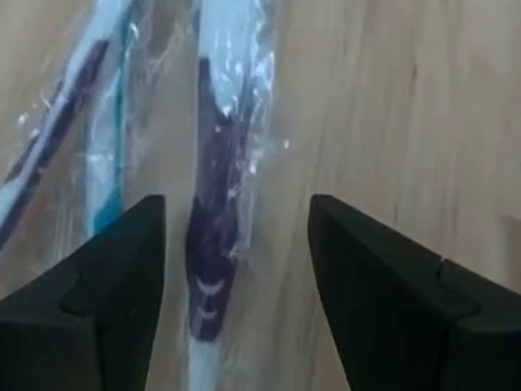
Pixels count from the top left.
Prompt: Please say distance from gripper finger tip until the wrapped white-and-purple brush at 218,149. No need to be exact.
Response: About 0.02m.

